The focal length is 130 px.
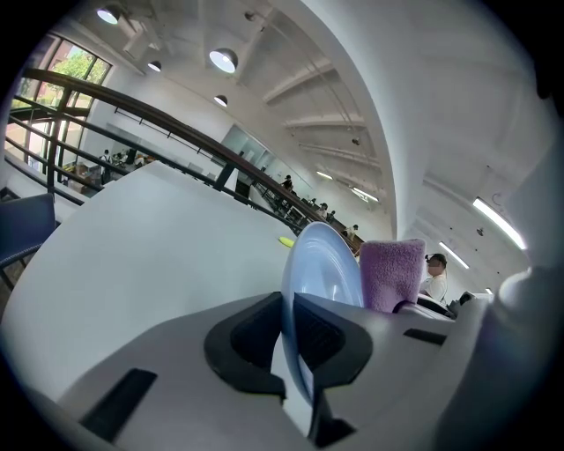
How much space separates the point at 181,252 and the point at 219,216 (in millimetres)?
276

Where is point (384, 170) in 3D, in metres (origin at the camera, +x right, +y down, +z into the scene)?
(1.531, -0.866, 1.597)

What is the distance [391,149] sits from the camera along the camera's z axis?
1227 millimetres

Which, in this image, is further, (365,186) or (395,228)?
(365,186)

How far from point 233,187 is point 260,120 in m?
4.074

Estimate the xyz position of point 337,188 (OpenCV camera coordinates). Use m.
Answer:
(2.646, -1.863, 5.825)

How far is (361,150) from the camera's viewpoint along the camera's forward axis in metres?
3.559

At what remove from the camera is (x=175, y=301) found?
17.5 cm

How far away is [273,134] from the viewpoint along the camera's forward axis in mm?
5769

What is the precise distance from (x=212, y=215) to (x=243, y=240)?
0.525 feet

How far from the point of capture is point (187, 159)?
458.6 centimetres

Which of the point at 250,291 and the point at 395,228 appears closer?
the point at 250,291

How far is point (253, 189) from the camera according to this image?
20.253 ft

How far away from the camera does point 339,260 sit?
21.1 centimetres

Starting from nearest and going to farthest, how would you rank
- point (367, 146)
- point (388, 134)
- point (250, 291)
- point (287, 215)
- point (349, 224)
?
1. point (250, 291)
2. point (388, 134)
3. point (367, 146)
4. point (287, 215)
5. point (349, 224)

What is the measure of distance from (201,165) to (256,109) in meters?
3.528

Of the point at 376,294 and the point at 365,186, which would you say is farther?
the point at 365,186

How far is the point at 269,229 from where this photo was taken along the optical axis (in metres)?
0.766

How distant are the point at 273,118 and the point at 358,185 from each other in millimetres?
4994

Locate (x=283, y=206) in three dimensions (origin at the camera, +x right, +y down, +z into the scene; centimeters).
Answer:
(7.3, -80.6, 479.6)

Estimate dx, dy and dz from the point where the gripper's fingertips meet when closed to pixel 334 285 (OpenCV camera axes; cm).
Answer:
(7.8, 3.9, 8.8)

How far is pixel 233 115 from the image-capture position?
4.590 metres

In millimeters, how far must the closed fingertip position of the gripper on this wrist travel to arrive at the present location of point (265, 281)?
298

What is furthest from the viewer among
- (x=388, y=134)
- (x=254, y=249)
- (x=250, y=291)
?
(x=388, y=134)

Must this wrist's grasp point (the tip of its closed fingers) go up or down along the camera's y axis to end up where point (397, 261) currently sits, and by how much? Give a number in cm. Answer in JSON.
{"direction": "up", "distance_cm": 2.1}

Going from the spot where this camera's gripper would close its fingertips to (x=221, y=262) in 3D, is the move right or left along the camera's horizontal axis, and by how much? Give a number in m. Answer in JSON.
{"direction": "left", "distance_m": 0.165}

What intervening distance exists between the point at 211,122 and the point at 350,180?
21.587ft
